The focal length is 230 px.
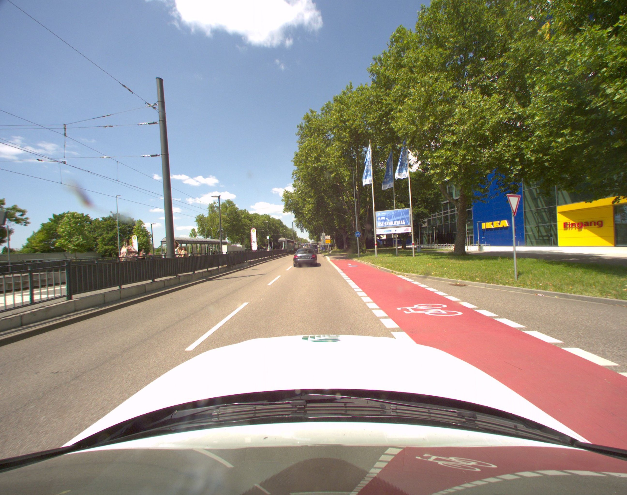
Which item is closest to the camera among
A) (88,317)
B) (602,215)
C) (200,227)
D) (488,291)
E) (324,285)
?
(88,317)

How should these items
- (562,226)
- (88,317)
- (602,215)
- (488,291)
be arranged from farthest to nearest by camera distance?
(562,226)
(602,215)
(488,291)
(88,317)

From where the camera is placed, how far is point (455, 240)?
801 inches

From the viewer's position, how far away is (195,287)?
31.3 ft

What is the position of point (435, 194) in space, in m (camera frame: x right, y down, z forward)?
(22.09, -9.59, 44.24)

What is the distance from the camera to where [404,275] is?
36.8 ft

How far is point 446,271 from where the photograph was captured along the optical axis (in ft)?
34.6

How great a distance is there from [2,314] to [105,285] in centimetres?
204

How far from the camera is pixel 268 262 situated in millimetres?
24435

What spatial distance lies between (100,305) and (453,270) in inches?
503

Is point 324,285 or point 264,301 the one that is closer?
point 264,301

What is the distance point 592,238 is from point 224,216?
7645 centimetres

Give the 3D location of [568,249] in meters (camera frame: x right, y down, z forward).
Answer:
(27.19, 0.34, 25.49)

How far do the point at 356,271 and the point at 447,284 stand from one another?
5.59 m

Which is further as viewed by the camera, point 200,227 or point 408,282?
point 200,227

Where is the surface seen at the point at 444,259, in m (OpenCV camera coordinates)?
(8.36, 0.91, 15.48)

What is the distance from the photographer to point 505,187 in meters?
14.4

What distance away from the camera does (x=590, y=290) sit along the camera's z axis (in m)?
6.23

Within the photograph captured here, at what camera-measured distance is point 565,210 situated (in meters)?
28.7

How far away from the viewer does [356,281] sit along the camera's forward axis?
32.3 feet

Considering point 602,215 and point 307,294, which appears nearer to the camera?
point 307,294

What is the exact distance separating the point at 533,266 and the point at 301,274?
1074cm

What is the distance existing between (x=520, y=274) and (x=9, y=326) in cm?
1420
